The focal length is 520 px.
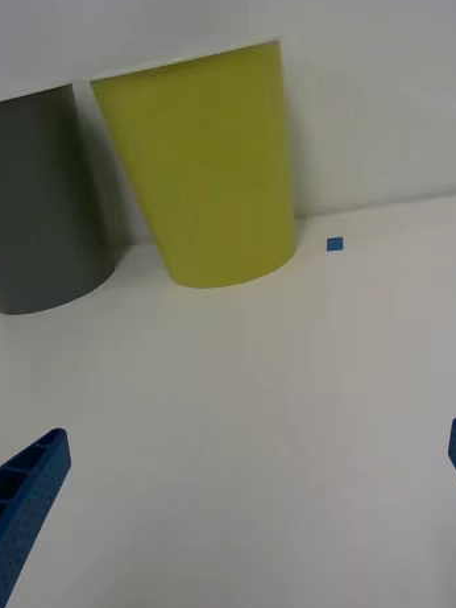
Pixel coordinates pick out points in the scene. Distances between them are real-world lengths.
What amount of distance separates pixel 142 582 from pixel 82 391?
201 mm

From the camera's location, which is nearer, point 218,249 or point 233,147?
point 233,147

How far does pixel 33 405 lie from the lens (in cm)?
44.3

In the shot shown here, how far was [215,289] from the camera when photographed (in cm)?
55.8

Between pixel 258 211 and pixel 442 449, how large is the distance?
11.89 inches

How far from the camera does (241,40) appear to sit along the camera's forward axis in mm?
581

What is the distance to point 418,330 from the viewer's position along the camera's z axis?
40.9 centimetres

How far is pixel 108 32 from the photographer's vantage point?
602 millimetres

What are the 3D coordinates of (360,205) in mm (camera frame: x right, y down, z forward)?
(176, -131, 674)

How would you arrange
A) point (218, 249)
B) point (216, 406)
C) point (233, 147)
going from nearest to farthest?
point (216, 406) → point (233, 147) → point (218, 249)

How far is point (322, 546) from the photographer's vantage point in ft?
0.873

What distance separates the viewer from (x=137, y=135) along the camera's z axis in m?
0.480

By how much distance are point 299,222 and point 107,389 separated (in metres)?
0.360

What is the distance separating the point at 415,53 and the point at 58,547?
0.588 metres

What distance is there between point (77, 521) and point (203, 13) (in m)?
0.529

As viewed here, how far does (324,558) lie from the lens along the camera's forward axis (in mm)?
260

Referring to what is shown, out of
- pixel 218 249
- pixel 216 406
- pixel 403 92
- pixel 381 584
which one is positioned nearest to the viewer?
pixel 381 584

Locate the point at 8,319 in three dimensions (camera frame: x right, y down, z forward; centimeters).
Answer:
(-25.2, 1.8, 61.1)

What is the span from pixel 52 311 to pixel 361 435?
40.4cm

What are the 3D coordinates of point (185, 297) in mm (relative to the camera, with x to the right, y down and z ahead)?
(-45, -7, 559)

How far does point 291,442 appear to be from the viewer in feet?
1.103

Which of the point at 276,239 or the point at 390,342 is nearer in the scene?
the point at 390,342

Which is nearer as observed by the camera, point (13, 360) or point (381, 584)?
point (381, 584)
